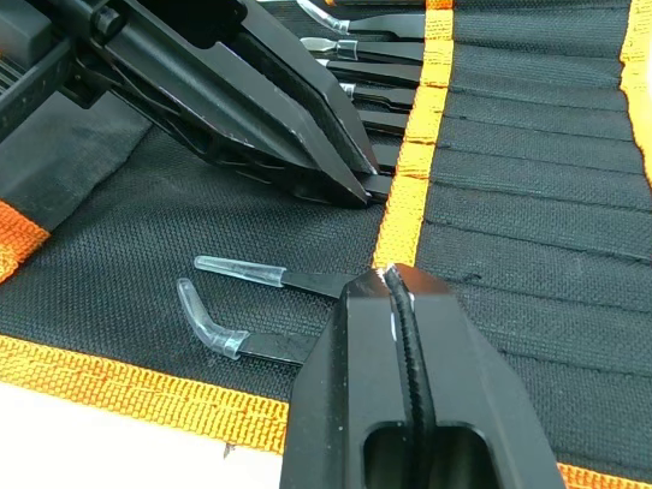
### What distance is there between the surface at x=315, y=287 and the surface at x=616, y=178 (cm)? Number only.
8.6

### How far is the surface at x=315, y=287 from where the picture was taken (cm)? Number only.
11.2

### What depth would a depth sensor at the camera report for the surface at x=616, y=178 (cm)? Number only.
12.3

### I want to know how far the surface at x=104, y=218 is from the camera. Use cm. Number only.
12.9

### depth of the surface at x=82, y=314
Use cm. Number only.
11.0

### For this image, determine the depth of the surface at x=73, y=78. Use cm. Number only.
12.4

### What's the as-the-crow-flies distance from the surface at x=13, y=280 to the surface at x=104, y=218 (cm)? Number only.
2.6

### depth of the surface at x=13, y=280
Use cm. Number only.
11.8

